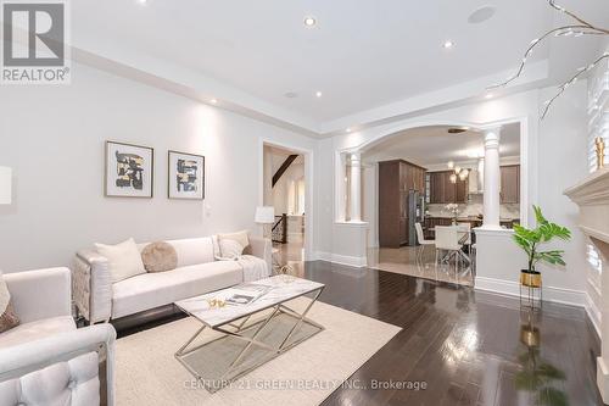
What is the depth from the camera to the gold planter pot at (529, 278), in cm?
324.2
